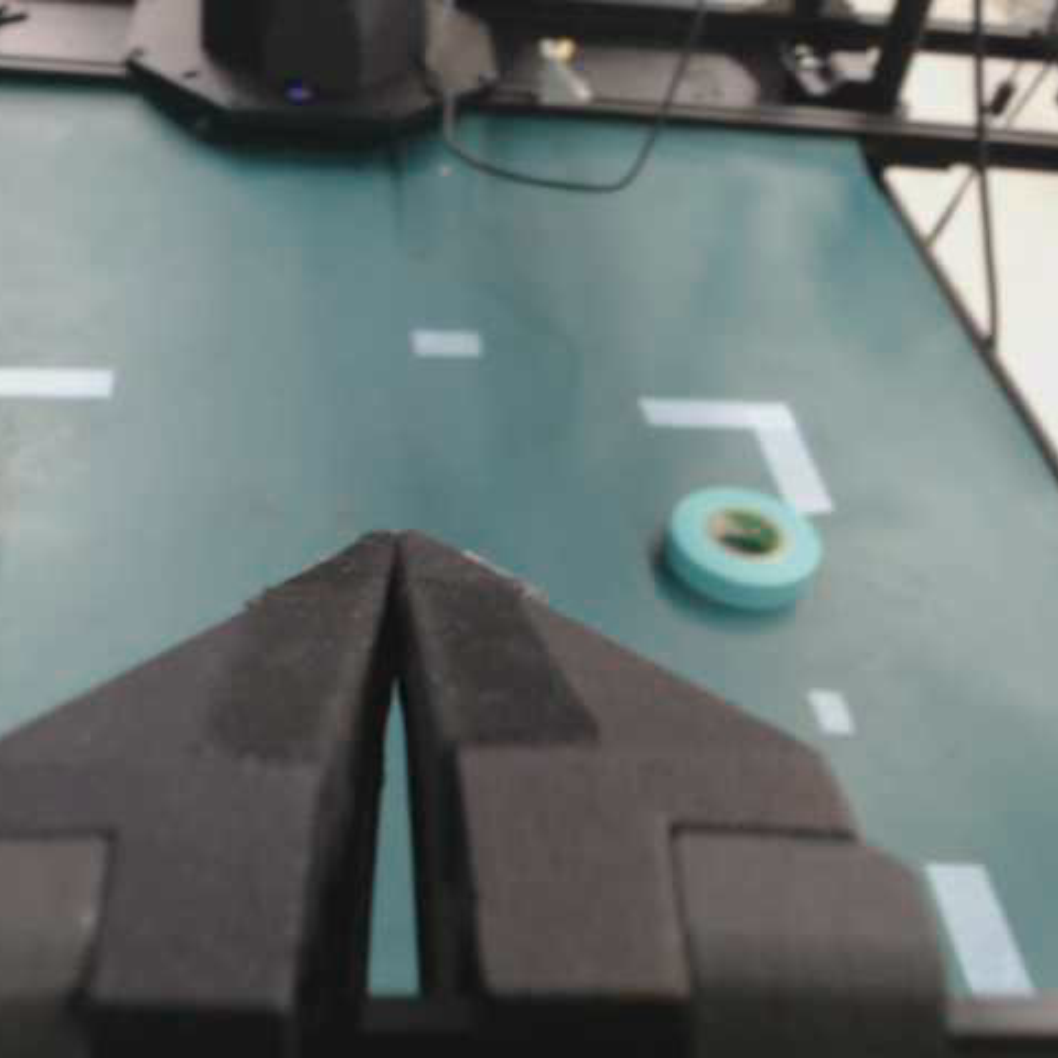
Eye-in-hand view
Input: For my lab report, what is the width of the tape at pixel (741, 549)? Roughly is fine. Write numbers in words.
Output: five centimetres
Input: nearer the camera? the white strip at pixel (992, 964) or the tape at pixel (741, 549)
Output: the white strip
